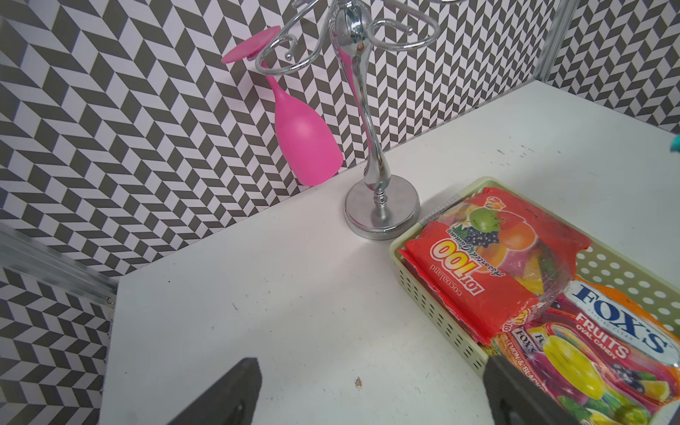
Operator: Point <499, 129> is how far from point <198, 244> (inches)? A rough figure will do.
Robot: ~28 in
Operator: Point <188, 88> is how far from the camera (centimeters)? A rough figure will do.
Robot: ~34 cm
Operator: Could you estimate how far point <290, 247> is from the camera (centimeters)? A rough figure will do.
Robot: ~45 cm
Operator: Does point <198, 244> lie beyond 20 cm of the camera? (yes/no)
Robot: Yes
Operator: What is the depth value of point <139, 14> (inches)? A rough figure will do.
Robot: ~11 in
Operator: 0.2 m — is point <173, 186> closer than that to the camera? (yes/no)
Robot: No
